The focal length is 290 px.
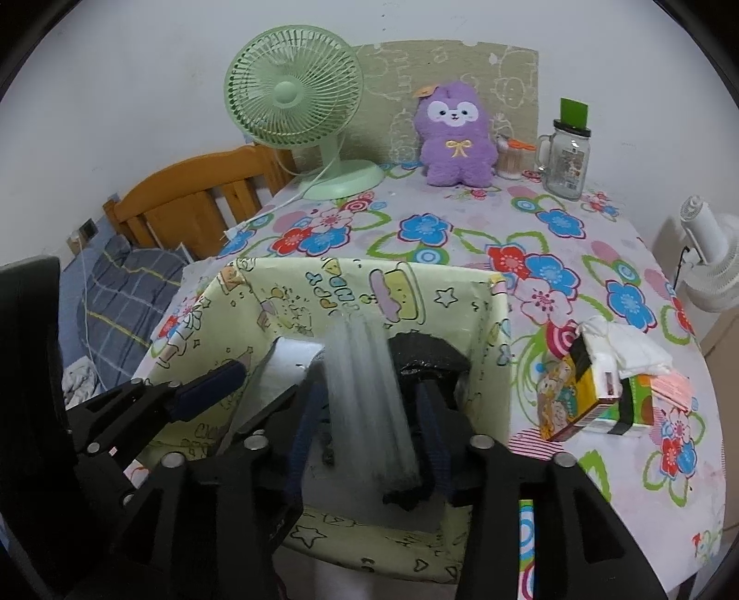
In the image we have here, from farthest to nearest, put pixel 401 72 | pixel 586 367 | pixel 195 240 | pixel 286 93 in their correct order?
pixel 195 240 → pixel 401 72 → pixel 286 93 → pixel 586 367

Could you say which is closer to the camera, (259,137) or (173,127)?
(259,137)

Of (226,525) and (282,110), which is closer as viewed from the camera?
(226,525)

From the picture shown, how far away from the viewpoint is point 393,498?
0.15 meters

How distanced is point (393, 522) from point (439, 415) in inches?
4.31

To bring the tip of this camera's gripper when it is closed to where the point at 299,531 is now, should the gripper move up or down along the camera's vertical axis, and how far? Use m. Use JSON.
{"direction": "down", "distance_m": 0.042}

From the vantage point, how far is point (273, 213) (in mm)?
474

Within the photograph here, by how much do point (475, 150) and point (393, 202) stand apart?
0.17m

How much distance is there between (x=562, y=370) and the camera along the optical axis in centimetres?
15.7

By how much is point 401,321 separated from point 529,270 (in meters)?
0.19

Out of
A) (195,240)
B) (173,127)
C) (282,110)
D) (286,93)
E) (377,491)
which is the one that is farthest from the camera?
(195,240)

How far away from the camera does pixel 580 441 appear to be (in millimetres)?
156

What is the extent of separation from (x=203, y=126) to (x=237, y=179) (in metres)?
0.20

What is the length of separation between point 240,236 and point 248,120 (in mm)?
200

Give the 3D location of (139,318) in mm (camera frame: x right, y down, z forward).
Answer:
(-678, 7, 649)

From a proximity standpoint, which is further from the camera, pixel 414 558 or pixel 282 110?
pixel 282 110

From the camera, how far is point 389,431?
14.1cm

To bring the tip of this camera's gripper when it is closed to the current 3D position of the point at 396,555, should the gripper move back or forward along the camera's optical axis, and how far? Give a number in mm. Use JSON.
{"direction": "back", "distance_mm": 58}

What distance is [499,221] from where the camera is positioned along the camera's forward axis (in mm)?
355

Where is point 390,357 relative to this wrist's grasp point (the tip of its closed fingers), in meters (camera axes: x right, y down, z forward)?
(0.013, -0.012, 0.035)

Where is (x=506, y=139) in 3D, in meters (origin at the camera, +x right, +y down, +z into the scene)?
(0.265, -0.336, 0.418)

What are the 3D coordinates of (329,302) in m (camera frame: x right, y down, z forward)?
(-0.026, -0.009, 0.196)

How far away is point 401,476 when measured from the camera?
0.434 feet

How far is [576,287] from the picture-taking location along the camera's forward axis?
254 mm

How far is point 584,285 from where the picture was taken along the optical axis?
254 millimetres

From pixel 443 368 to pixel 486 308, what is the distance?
0.149 feet

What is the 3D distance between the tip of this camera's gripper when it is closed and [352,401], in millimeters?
23
